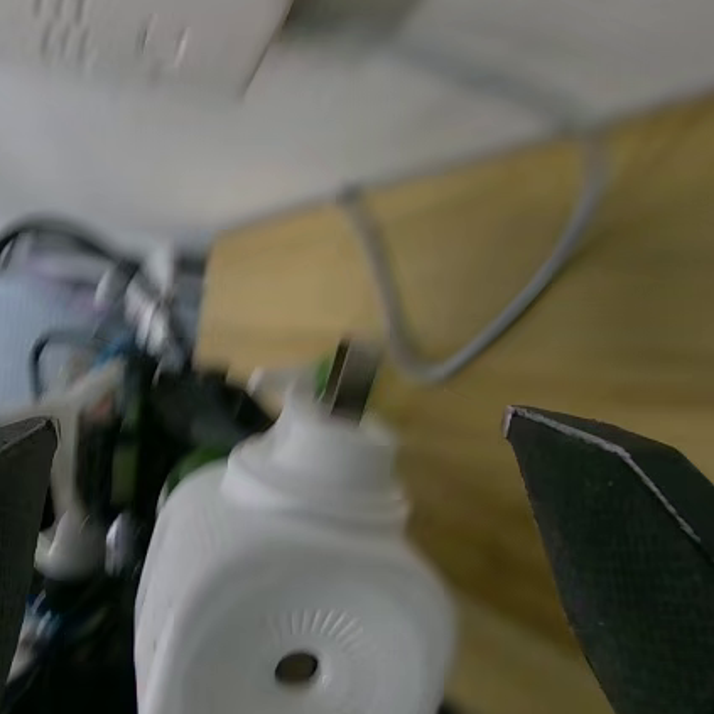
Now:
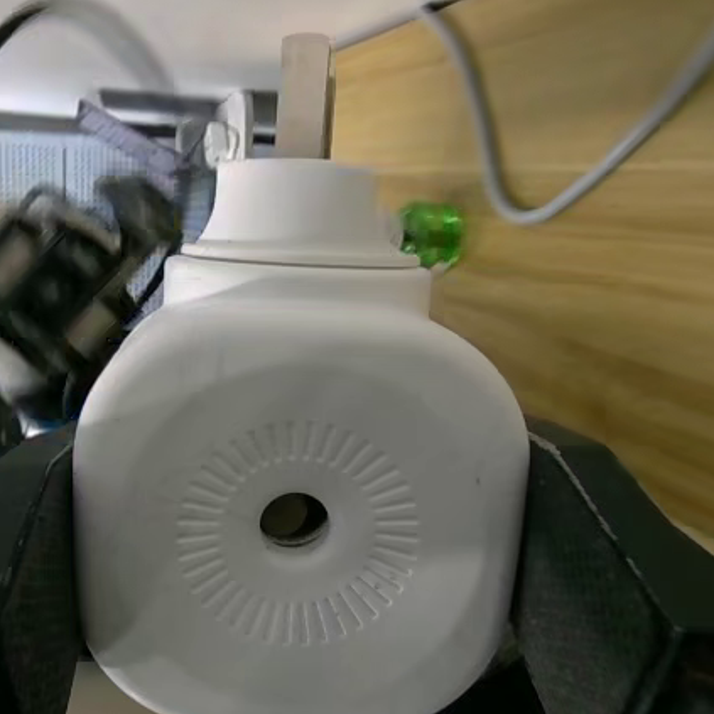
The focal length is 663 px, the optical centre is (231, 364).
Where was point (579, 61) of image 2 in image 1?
[467, 246]
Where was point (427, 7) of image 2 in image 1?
[339, 194]
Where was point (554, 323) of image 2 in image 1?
[454, 471]
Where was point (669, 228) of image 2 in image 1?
[548, 387]
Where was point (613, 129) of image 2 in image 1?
[497, 302]
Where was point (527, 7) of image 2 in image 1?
[423, 200]
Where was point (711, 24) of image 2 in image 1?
[567, 225]
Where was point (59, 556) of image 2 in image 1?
on the gripper
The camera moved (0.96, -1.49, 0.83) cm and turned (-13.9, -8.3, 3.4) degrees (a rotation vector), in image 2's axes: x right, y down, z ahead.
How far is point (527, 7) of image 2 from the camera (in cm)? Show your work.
In image 1: (423, 200)
Lens distortion: too large to triangulate
Depth by eye ~ 35.0 cm
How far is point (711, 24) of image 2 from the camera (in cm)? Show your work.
In image 1: (567, 225)
Lens distortion: too large to triangulate
Depth by eye ~ 25.2 cm
